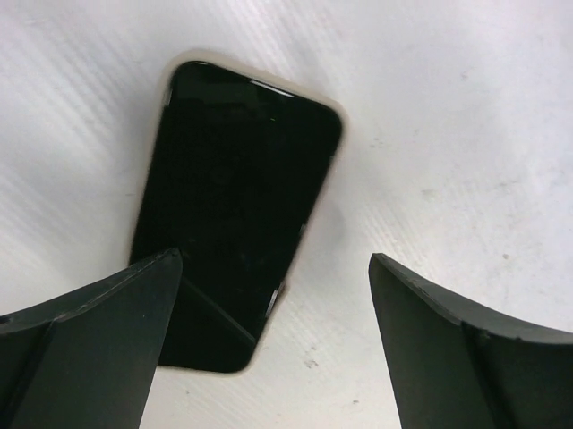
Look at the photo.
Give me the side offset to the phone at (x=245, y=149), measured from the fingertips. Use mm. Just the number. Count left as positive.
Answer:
12
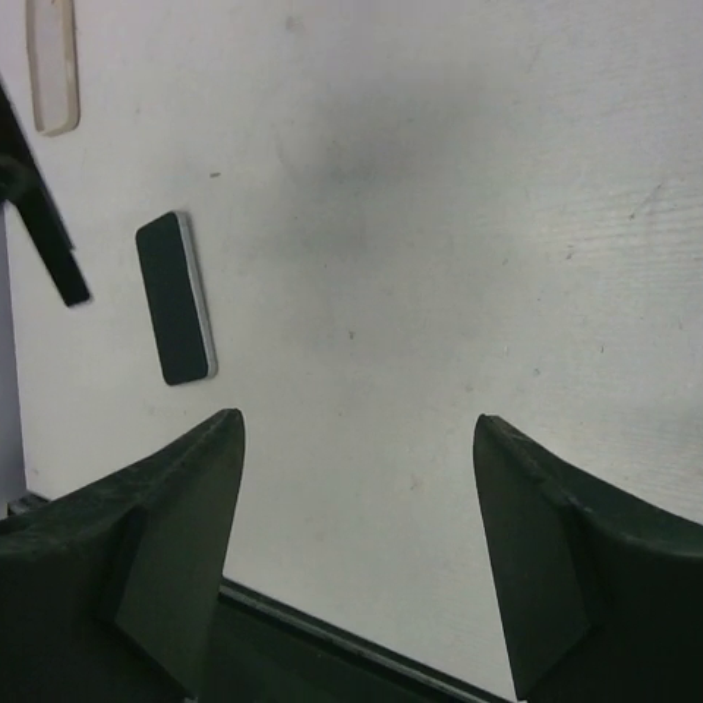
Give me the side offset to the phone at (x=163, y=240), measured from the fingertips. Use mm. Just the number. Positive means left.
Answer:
175
